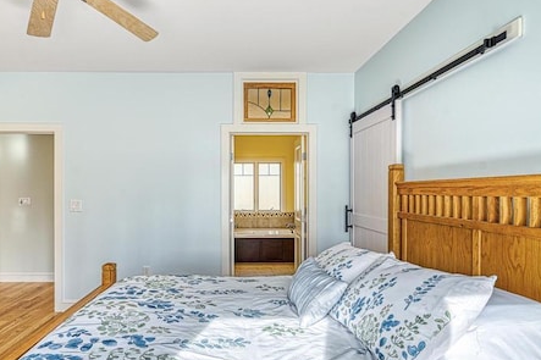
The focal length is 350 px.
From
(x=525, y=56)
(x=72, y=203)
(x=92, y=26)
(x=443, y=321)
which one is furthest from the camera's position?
(x=72, y=203)

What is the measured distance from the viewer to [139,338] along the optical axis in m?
1.28

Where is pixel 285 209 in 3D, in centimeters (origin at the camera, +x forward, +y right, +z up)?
(719, 27, -61)

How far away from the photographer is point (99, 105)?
3457 mm

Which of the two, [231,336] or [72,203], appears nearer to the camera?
[231,336]

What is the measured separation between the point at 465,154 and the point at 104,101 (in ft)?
10.4

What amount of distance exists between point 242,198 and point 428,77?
17.4 ft

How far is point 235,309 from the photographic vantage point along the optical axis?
1707 millimetres

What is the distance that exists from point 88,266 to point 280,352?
2.86 meters

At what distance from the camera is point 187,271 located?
3.46 meters

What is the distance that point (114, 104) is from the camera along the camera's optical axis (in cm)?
347

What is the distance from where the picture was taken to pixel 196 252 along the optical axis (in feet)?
11.4

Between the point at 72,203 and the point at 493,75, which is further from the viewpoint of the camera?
the point at 72,203

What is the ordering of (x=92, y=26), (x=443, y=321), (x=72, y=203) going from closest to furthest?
(x=443, y=321), (x=92, y=26), (x=72, y=203)

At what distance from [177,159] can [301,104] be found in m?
1.38

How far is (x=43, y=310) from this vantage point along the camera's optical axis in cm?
340

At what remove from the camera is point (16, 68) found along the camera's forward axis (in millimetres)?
3273

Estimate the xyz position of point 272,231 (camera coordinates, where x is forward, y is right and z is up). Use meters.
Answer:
(6.43, 0.02, -0.95)

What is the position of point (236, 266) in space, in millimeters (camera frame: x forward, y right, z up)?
(5747, -591, -1454)

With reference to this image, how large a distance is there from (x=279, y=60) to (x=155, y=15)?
1255 mm

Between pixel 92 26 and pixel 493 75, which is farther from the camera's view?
pixel 92 26

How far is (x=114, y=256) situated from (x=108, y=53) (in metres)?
1.95

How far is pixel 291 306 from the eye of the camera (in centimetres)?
177
